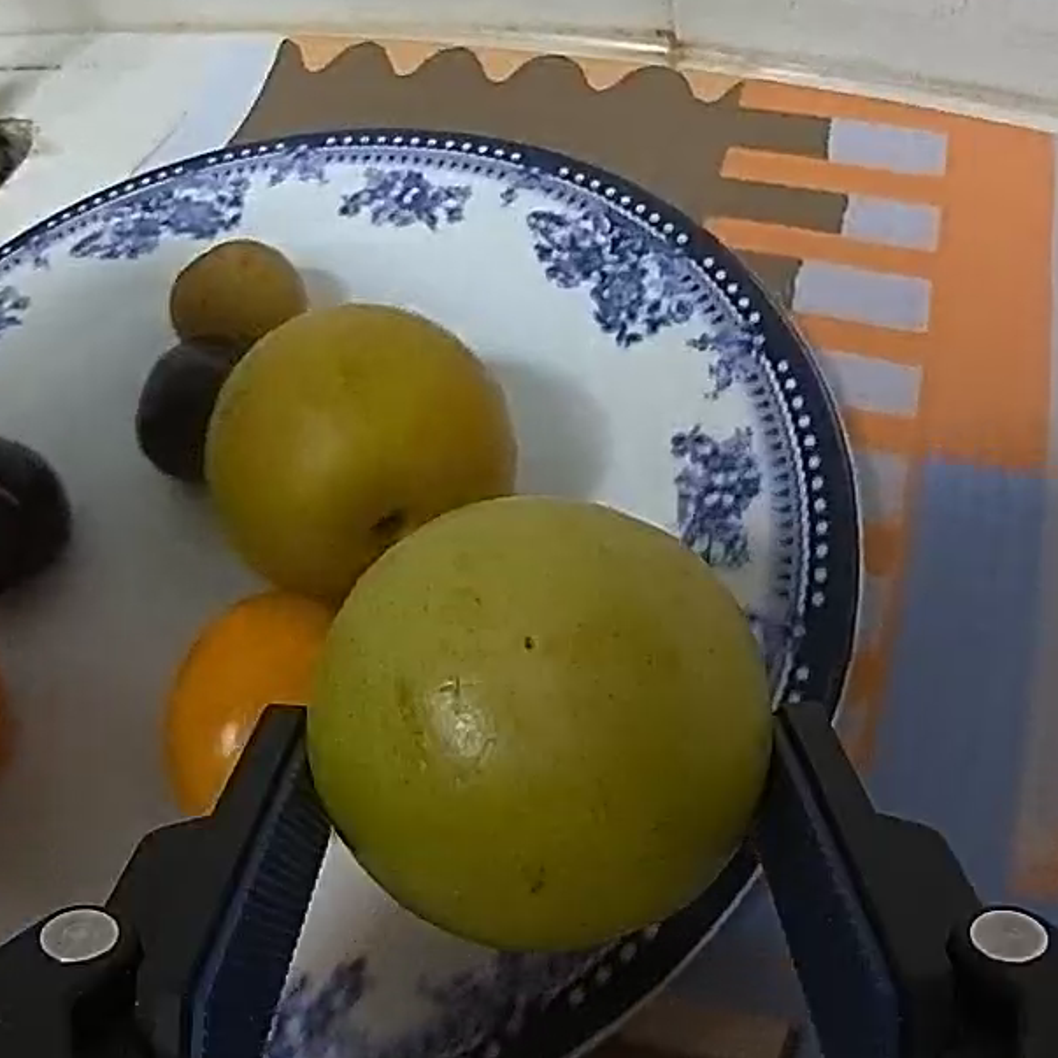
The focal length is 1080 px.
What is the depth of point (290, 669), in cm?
14.1
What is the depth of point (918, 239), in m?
0.226
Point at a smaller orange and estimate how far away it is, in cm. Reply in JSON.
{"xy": [257, 651], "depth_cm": 14.3}
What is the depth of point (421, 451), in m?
0.153
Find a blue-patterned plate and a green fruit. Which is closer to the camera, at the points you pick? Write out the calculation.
Blue-patterned plate: pixel (665, 397), depth ~ 19.3 cm
Green fruit: pixel (539, 699), depth ~ 8.9 cm
Comparison: 8.9 < 19.3
Closer to the camera: green fruit
